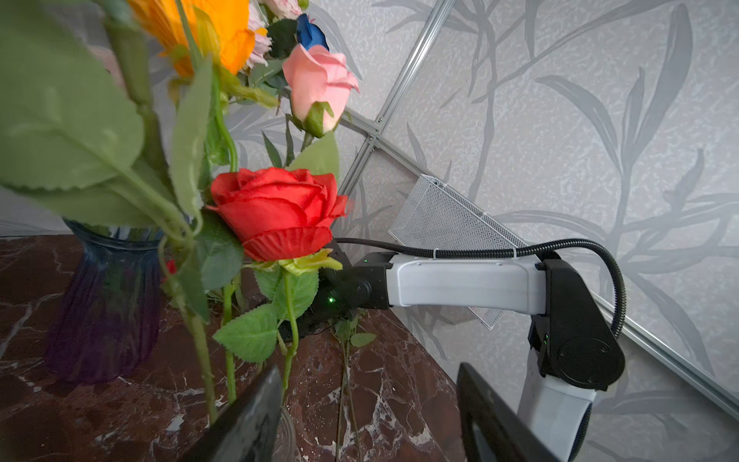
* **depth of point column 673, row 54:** 0.500 m
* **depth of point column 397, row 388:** 0.572 m
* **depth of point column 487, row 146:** 0.691 m
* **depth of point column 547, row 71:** 0.614 m
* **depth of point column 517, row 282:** 0.290 m
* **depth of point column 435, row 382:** 0.651 m
